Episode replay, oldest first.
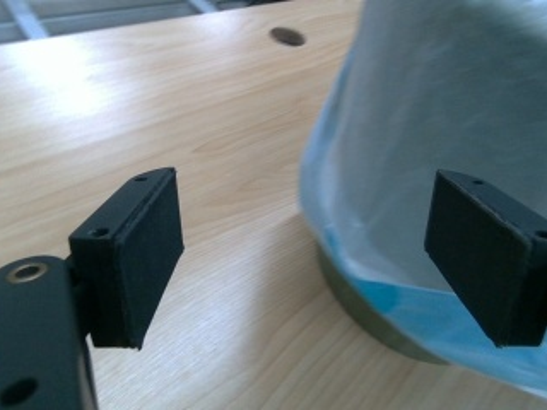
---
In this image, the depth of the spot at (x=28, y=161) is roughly 278mm.
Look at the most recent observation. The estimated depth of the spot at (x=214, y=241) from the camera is 266mm.
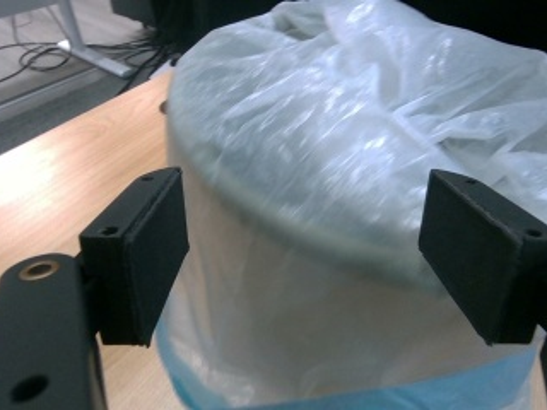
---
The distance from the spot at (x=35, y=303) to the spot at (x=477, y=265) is 87mm.
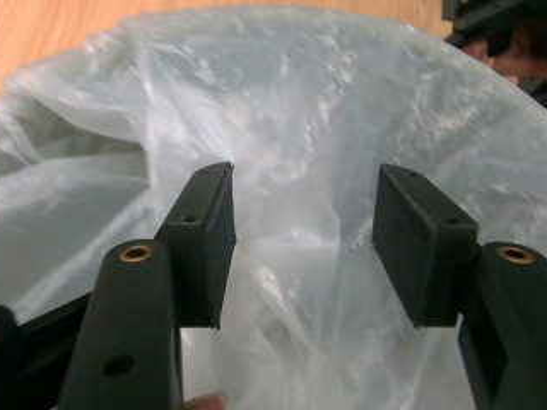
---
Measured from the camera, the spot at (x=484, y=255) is 73mm away.
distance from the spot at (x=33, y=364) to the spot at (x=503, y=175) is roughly 128mm
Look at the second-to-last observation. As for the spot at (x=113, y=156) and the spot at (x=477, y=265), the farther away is the spot at (x=113, y=156).
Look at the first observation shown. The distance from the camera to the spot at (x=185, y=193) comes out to 287mm.
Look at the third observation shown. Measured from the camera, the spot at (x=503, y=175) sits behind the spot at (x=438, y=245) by 37mm.
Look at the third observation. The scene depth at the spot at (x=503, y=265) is 69mm.
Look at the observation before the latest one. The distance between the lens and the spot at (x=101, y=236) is 72mm.
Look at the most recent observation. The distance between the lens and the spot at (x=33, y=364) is 63mm.
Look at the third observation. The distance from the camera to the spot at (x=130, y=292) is 64mm.
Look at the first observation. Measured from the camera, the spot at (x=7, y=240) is 236mm away.
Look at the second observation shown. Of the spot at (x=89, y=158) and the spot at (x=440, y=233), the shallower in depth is the spot at (x=440, y=233).
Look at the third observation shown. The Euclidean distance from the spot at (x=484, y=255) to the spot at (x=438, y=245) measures 9mm.
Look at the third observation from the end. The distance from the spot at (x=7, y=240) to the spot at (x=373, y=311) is 233mm.
